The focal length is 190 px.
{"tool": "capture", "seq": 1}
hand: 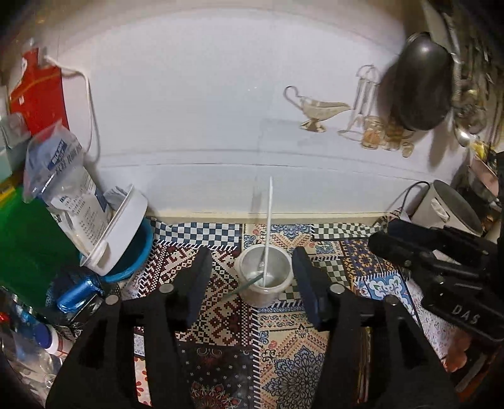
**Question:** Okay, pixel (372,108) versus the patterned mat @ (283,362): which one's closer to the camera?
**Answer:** The patterned mat @ (283,362)

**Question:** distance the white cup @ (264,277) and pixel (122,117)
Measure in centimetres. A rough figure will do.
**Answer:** Approximately 40 centimeters

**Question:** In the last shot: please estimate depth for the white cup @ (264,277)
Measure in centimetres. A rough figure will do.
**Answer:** Approximately 32 centimeters

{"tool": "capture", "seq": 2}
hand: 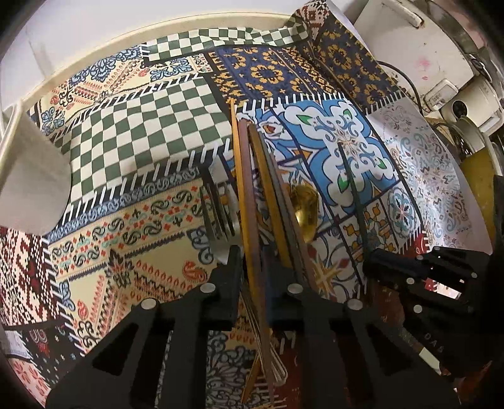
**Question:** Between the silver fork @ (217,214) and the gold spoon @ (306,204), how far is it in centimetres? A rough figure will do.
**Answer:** Approximately 7 centimeters

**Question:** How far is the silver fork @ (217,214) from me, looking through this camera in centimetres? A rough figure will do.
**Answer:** Approximately 14 centimeters

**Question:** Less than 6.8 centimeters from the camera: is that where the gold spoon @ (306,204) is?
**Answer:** No

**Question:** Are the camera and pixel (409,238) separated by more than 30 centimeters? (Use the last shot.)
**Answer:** No

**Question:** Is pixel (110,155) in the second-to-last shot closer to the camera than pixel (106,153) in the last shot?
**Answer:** No

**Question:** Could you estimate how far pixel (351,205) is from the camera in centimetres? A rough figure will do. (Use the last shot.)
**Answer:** Approximately 17 centimeters

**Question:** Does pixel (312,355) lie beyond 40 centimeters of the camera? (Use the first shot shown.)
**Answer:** No

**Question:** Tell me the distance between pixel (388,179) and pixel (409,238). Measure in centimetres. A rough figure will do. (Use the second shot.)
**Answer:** Approximately 8 centimeters

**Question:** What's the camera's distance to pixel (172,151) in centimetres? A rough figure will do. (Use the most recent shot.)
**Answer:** Approximately 15 centimeters

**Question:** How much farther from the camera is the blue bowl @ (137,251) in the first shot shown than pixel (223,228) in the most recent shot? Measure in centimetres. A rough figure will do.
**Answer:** 20 centimeters

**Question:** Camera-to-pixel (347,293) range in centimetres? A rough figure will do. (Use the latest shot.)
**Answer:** Approximately 14 centimeters

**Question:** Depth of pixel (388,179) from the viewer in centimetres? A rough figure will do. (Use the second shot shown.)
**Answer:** Approximately 19 centimeters

